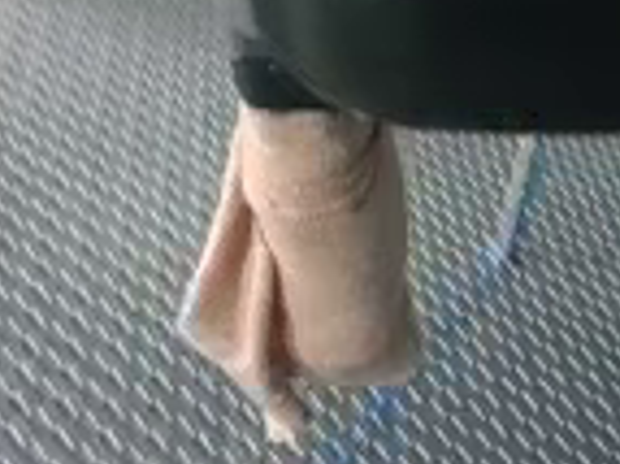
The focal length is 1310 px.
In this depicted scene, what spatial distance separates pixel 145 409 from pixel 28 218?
0.158 m

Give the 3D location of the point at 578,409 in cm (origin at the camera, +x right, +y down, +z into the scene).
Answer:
(13.5, 9.0, 65.4)

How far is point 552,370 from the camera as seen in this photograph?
2.224 ft

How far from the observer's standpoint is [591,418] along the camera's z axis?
651 mm

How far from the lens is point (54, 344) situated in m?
0.651

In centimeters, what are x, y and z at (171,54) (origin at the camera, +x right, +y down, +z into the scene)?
(-9.0, -11.8, 90.2)

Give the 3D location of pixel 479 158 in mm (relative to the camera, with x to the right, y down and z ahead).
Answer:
(108, -48, 846)

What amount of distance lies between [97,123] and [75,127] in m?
0.015

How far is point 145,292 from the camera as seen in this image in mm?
692

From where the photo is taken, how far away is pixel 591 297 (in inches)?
28.93

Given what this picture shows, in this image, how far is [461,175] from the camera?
82.6cm

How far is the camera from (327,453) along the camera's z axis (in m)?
0.610

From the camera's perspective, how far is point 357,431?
2.049ft

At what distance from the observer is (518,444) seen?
629mm
